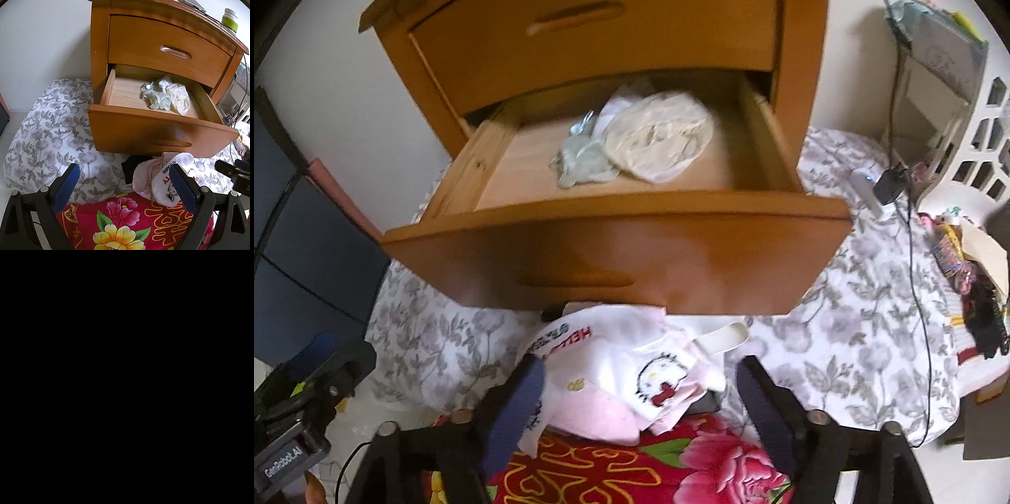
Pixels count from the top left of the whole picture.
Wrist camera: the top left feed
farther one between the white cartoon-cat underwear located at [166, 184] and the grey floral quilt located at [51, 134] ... the grey floral quilt
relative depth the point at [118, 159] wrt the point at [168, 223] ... 25.2 cm
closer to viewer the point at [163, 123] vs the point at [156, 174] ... the point at [163, 123]
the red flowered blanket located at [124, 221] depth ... 16.8 cm
